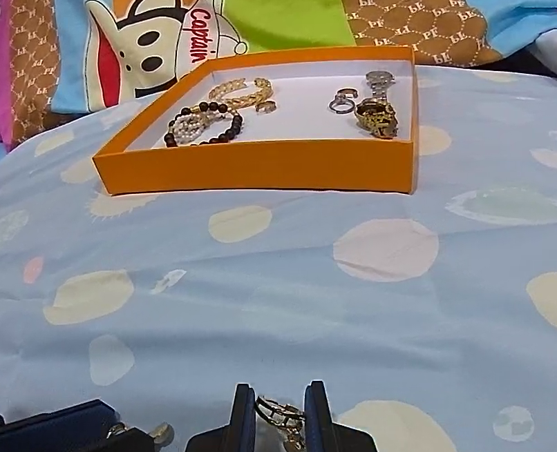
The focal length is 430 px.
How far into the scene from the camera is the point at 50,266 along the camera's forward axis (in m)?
0.240

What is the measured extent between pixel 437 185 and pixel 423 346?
10.9cm

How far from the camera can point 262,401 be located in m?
0.125

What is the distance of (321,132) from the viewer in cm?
30.4

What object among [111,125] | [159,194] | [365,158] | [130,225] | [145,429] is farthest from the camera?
[111,125]

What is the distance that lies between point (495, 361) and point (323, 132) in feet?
0.686

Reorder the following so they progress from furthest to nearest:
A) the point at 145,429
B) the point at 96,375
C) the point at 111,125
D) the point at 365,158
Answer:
the point at 111,125, the point at 365,158, the point at 96,375, the point at 145,429

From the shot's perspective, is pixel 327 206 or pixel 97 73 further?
pixel 97 73

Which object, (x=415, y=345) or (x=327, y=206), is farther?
(x=327, y=206)

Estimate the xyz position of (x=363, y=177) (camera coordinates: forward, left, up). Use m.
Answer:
(0.229, -0.046, 0.027)

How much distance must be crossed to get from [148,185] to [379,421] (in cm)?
21.1

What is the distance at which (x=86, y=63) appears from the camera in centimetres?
50.9

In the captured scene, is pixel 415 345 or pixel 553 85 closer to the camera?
pixel 415 345

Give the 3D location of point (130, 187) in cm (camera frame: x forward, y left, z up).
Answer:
(28.1, 10.1, 2.9)

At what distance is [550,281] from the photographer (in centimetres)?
15.8

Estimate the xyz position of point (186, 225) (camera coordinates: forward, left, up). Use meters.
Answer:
(0.237, 0.052, 0.001)

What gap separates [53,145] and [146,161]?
218 mm

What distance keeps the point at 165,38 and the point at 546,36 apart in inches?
16.95

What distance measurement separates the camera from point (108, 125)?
1.328ft

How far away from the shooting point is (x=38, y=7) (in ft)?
1.734

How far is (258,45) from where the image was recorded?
1.582 ft

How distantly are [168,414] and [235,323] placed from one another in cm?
4.7

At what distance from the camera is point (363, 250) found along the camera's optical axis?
0.195 meters
